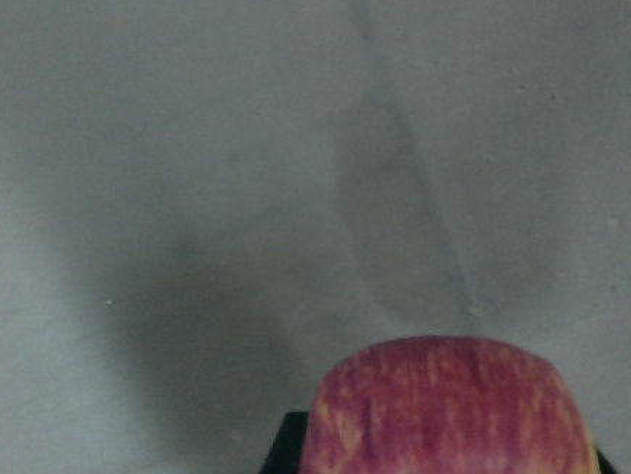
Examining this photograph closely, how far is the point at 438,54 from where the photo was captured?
6.58 inches

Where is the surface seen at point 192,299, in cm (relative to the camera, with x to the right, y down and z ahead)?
(-3.3, 1.7, 18.4)

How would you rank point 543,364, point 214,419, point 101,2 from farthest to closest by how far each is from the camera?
point 214,419, point 101,2, point 543,364

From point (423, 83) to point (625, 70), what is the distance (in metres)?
0.052

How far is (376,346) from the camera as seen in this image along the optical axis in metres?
0.135

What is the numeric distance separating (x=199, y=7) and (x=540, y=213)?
4.02 inches

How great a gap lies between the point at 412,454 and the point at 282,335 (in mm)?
81

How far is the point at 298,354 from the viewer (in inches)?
7.31

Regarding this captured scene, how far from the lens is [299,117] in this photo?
0.172 meters

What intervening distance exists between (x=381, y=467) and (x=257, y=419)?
0.087 metres

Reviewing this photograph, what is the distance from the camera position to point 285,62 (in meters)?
0.170

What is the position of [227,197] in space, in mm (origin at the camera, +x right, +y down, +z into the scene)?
(-23, -10, 178)

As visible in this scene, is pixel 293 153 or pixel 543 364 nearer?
pixel 543 364

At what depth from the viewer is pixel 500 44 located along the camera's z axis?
16.6 cm

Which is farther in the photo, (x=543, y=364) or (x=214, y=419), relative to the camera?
(x=214, y=419)

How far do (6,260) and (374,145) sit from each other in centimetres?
10.3

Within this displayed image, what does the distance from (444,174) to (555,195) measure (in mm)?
30

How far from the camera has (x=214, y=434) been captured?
192mm

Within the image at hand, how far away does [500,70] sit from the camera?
167 mm

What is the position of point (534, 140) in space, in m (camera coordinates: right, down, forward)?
(0.057, -0.025, 0.170)

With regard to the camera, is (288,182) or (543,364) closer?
(543,364)

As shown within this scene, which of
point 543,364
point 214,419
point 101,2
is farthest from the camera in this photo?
point 214,419

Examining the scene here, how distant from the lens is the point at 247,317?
0.184m
